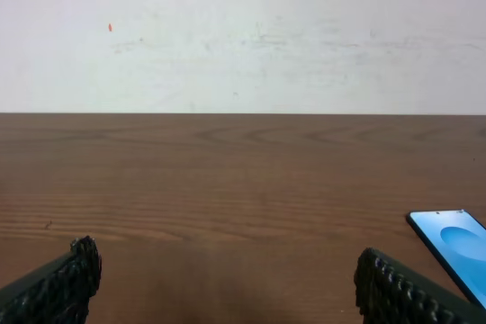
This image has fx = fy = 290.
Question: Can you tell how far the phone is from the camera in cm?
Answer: 29.5

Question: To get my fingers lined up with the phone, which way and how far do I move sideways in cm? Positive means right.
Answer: 25.2

